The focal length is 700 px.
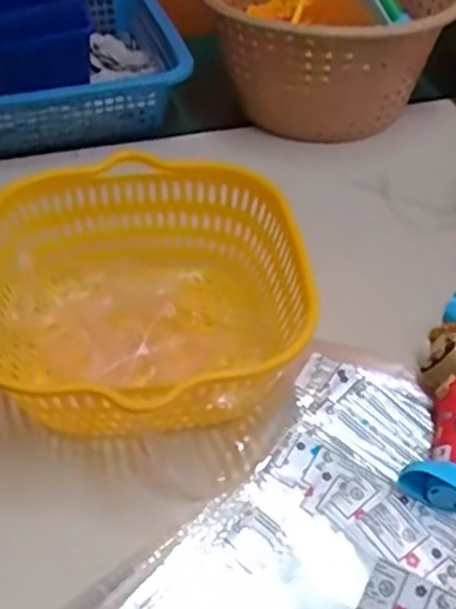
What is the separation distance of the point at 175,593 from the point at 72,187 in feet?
0.904

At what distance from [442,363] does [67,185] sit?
270 mm

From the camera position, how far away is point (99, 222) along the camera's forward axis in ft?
1.622

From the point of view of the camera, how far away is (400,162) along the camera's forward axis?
644 millimetres

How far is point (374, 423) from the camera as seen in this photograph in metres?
0.416

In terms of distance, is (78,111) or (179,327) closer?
(179,327)

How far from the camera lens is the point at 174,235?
505mm

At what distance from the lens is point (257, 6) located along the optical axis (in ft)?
2.379

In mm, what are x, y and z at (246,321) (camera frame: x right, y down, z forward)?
(12, 12, 476)

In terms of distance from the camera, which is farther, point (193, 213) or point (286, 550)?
point (193, 213)

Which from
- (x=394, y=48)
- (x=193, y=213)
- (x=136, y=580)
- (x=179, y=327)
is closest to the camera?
(x=136, y=580)

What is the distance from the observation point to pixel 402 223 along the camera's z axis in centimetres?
56.8

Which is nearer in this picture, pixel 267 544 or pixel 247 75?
pixel 267 544

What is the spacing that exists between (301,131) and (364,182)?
88mm

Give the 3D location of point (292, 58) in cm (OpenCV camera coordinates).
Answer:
(5.3, -20.4, 59.5)

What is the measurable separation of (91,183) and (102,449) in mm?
184

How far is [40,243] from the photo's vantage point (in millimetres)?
482

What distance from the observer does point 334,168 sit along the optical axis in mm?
618

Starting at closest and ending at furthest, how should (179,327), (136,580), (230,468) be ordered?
1. (136,580)
2. (230,468)
3. (179,327)

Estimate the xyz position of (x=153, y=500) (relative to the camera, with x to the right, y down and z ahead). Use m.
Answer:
(-0.042, 0.109, 0.384)

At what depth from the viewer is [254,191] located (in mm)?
475

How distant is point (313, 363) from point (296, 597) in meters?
0.155

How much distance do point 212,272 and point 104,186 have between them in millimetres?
97
